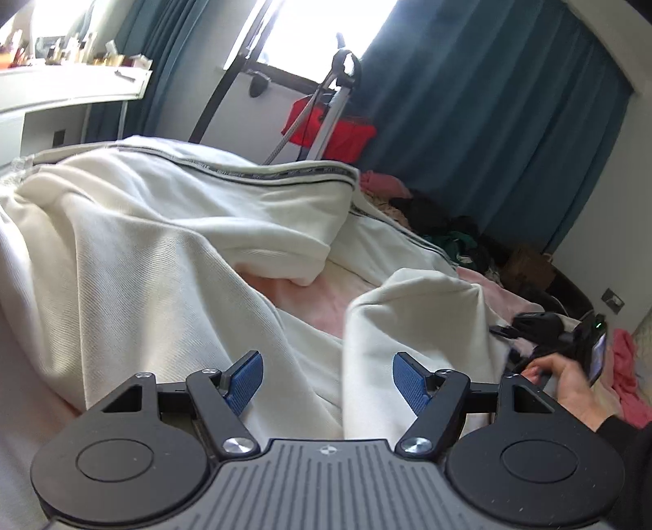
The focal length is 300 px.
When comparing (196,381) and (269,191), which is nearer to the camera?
(196,381)

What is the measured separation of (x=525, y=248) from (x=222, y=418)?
194.5cm

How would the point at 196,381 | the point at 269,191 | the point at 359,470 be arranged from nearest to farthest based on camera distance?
1. the point at 359,470
2. the point at 196,381
3. the point at 269,191

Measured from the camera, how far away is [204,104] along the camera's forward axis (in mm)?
1433

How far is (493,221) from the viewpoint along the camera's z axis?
1701mm

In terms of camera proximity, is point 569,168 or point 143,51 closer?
point 143,51

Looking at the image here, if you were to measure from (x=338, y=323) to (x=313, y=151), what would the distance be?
939 mm

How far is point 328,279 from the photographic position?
391 mm

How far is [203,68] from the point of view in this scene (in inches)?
52.35

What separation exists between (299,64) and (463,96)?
96.6cm

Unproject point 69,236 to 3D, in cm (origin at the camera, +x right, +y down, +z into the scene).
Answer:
(-18.1, -3.2, 15.3)

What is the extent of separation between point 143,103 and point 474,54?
190.8 centimetres

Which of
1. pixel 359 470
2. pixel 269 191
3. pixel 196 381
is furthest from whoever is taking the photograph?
pixel 269 191

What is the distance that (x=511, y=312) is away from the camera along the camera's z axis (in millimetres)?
598

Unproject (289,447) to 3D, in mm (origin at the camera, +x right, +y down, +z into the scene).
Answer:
(-9, 36, 59)

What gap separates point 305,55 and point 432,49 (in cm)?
73.3

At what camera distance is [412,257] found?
1.866 feet

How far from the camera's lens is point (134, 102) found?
4.011ft

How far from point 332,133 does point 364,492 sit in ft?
4.04

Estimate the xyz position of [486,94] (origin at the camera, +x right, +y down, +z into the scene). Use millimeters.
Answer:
(915, -1081, 1337)

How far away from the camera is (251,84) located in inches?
55.49

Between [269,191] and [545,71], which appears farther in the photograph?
[545,71]

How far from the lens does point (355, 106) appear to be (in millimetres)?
1436
